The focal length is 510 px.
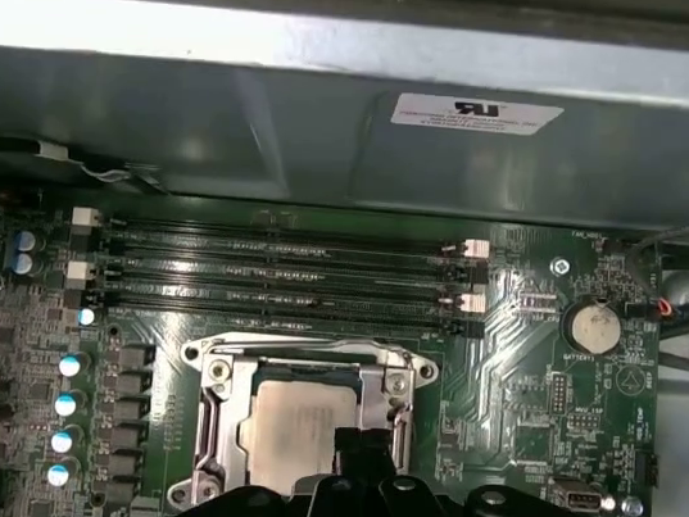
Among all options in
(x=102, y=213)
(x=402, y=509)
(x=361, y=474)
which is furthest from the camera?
(x=102, y=213)

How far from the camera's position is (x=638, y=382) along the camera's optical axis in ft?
0.69

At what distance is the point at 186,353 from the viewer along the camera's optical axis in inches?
7.91

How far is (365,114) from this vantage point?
10.3 centimetres

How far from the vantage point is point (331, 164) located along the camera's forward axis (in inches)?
5.77

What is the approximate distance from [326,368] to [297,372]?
0.46 inches

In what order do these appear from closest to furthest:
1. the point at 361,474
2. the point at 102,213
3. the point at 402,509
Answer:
the point at 402,509 → the point at 361,474 → the point at 102,213

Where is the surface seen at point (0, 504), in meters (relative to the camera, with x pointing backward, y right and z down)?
(-0.193, -0.134, 0.096)

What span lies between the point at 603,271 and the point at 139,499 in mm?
208

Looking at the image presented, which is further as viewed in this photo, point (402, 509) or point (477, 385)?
point (477, 385)

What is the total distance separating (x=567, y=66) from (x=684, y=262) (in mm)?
211

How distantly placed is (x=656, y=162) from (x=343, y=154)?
0.07 metres

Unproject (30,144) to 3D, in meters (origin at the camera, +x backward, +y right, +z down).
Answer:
(-0.153, -0.097, -0.035)

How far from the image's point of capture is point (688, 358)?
22.7cm

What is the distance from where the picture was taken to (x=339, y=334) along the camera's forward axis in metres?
0.20

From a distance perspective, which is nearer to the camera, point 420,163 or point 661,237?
point 420,163

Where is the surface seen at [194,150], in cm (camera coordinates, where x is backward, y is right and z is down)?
(-15.4, -4.6, -3.3)

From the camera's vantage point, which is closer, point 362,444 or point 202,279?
point 362,444

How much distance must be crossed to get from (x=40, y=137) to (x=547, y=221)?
180mm

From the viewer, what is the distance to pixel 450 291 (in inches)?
7.95

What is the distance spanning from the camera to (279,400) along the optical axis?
194mm

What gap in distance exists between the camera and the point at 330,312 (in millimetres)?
203

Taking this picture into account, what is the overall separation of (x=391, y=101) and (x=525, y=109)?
0.03 metres
